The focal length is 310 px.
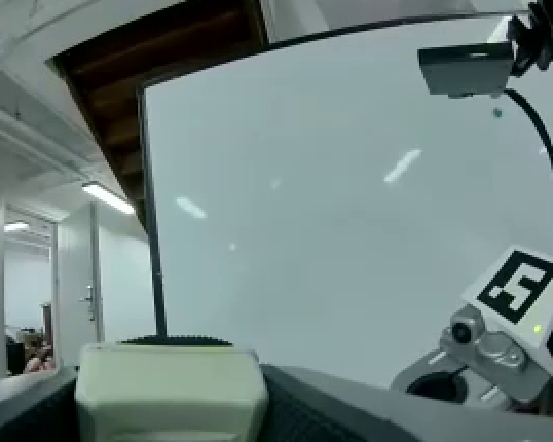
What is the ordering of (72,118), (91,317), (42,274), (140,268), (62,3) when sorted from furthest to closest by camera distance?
(42,274)
(140,268)
(91,317)
(72,118)
(62,3)

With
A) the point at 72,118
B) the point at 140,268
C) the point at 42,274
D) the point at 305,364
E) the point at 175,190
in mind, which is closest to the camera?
the point at 305,364

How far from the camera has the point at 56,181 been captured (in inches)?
103.69

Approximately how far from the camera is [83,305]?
254.6cm

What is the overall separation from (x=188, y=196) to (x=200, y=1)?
5.199ft

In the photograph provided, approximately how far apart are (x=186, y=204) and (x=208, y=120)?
189 millimetres

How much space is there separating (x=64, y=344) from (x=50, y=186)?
5.810 feet

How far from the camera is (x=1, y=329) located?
6.123 ft

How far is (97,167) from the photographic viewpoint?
2.730 metres

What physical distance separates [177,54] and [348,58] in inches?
56.93

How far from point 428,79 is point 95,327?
300.6 centimetres

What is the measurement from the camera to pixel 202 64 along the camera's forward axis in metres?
0.661

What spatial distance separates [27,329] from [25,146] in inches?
120.07

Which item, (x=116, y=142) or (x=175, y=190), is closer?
(x=175, y=190)

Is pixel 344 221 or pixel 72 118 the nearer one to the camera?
pixel 344 221

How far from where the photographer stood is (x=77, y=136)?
231.2 centimetres

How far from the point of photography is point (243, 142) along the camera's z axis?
61.1 centimetres

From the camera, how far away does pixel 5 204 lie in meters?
2.138

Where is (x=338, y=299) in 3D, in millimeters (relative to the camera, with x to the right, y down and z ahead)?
(108, 132, 546)

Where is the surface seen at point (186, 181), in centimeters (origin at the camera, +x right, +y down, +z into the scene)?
(-17.6, -7.9, 59.7)

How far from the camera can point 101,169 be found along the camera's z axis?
279.8 cm

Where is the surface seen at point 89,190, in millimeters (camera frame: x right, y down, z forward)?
(-1958, -347, 2872)

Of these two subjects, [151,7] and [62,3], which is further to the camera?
[151,7]
